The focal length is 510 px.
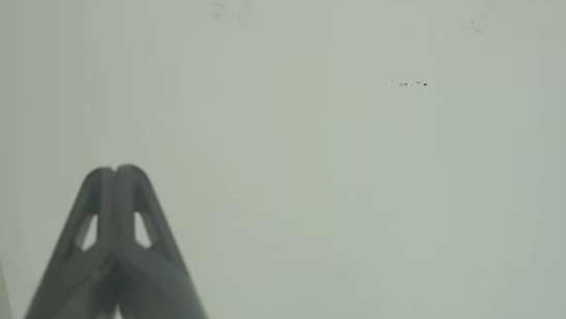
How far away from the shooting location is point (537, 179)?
793mm

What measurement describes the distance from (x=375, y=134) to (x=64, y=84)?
0.403 meters

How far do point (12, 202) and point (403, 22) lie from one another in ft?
1.815

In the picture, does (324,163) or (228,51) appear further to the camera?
(324,163)

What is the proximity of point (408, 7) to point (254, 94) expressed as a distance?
0.195 metres

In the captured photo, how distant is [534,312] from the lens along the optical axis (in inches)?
36.70

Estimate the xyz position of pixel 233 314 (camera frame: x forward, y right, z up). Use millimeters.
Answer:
(854, -82, -257)

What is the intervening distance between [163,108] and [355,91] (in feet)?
0.783

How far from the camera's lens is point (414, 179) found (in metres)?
0.759

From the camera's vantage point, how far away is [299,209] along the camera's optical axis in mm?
759

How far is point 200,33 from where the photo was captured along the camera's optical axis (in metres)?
0.583

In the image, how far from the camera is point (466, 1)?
0.632 m

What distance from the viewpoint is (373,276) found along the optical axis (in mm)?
838

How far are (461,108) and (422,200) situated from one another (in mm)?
142

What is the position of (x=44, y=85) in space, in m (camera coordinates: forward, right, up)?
(0.568, -0.284, 0.090)

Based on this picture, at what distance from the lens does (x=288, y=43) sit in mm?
619

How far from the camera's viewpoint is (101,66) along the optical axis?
0.572 meters

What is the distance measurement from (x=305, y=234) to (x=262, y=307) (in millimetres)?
154

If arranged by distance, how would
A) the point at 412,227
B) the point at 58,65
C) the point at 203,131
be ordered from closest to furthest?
the point at 58,65
the point at 203,131
the point at 412,227

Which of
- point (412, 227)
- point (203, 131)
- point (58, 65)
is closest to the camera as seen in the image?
point (58, 65)

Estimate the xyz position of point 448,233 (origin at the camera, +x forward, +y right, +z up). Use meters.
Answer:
(0.817, 0.228, -0.105)

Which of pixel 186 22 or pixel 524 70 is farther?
pixel 524 70
